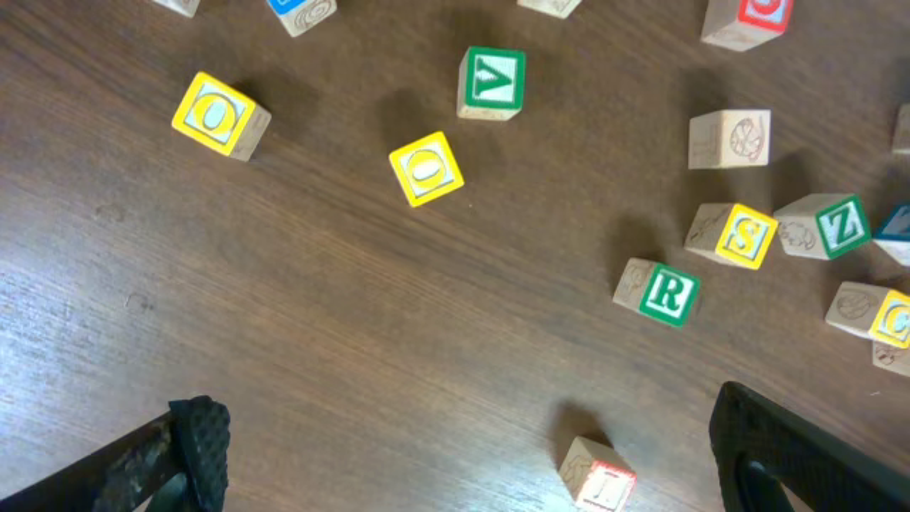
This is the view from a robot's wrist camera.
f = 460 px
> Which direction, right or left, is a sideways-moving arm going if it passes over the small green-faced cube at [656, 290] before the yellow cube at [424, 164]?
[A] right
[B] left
[B]
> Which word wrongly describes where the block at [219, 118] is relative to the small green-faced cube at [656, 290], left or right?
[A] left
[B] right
[B]
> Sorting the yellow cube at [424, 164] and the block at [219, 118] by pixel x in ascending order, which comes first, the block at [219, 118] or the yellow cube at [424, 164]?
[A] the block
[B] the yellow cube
[A]
